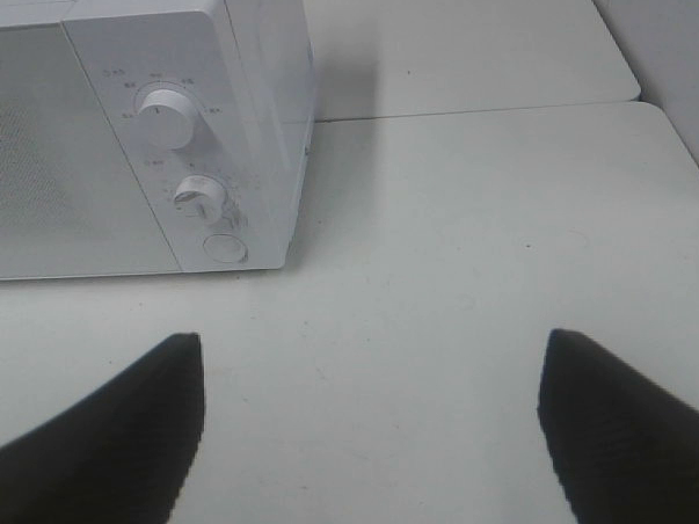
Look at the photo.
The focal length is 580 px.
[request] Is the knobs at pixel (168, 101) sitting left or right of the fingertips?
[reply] left
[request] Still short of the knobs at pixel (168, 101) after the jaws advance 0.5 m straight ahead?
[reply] no
